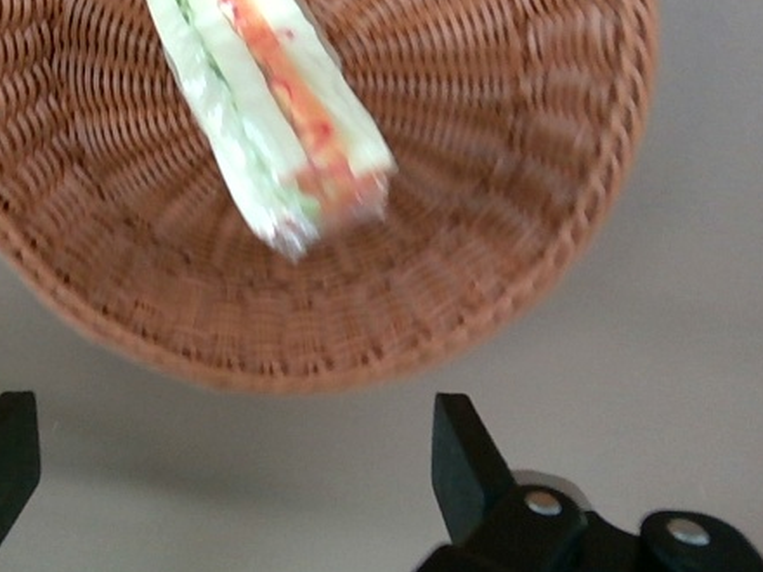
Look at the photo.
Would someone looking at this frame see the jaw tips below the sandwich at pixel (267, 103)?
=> Yes
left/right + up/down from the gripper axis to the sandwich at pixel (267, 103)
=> Right: 0.2in / up: 2.7in
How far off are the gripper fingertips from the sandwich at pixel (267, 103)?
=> Approx. 3.9in
